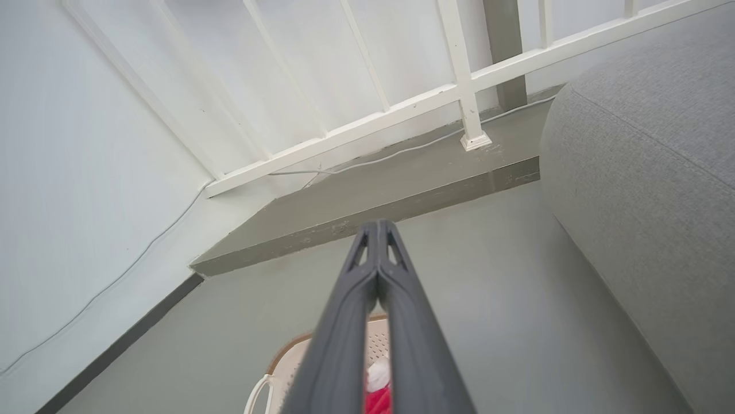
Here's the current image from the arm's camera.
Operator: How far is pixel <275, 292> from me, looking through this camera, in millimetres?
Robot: 770 mm.
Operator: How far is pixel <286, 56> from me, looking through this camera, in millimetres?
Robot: 875 mm.
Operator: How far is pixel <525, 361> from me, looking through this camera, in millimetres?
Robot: 421 mm.
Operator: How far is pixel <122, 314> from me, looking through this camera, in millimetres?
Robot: 839 mm.
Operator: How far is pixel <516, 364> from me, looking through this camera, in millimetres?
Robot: 422 mm.
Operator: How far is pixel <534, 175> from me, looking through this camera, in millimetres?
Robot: 672 mm.
